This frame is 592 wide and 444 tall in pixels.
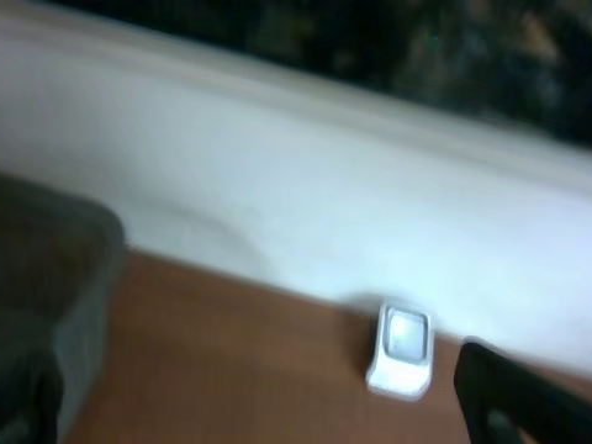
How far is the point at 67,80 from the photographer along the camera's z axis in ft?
1.738

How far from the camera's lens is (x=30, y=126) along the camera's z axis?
601 mm

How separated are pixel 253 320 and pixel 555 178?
1.580ft

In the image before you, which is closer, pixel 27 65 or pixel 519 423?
pixel 519 423

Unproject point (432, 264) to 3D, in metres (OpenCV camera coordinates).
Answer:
(0.219, 0.069, 0.670)

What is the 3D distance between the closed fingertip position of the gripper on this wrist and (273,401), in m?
0.564

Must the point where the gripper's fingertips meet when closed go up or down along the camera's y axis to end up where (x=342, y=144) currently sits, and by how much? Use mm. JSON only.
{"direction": "up", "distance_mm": 135}

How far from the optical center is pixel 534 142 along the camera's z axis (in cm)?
49.9

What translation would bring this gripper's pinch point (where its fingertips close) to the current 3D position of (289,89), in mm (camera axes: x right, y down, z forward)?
(0, -194, 389)

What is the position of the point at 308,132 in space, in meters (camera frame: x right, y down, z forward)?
(0.016, -0.117, 0.528)

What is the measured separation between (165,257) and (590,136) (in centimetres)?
64.9

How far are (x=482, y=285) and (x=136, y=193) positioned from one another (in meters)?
0.601

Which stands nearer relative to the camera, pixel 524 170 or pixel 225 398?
pixel 524 170

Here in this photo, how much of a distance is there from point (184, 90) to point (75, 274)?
0.284 metres

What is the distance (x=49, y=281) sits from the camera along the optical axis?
53.6 cm

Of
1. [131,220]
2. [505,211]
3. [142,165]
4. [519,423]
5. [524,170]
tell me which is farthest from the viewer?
[131,220]

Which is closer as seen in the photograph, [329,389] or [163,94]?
[163,94]

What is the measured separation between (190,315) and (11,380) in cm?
61.2

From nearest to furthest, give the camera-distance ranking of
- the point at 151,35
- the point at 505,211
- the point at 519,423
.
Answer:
the point at 519,423, the point at 151,35, the point at 505,211

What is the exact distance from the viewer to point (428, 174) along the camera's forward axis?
21.55 inches

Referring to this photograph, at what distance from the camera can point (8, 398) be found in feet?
0.236

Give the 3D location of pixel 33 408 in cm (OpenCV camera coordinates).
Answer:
(-5.6, 4.0, 8.0)

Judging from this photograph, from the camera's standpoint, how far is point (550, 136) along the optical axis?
511mm

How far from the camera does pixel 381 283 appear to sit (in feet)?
2.377

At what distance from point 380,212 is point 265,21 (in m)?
0.309

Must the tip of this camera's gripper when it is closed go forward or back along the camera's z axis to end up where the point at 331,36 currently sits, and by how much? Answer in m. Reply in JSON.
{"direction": "forward", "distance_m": 0.376}

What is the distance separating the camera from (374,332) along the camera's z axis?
734 mm
